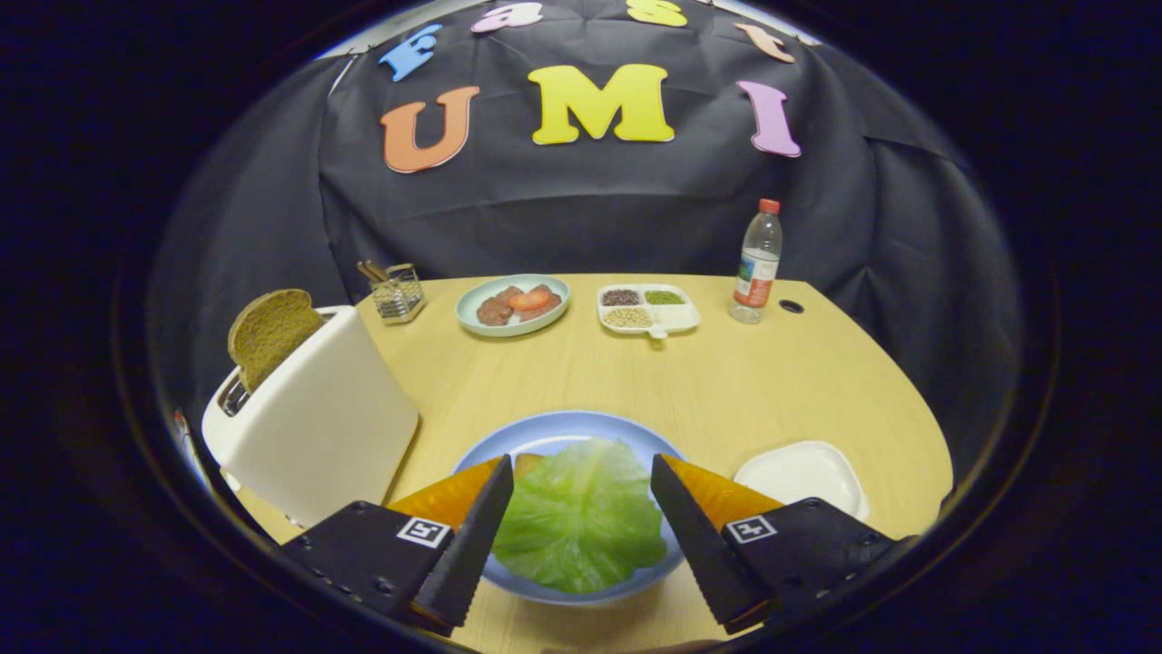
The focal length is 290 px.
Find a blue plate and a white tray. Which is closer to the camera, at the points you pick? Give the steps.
Blue plate: at (546, 432), depth ≈ 26.5 cm
White tray: at (675, 316), depth ≈ 45.3 cm
Comparison: 26.5 < 45.3
Answer: blue plate
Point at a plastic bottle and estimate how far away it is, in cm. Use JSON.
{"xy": [764, 232], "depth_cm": 36.1}
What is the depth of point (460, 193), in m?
0.639
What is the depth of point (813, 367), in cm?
33.9
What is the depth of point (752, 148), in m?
0.532
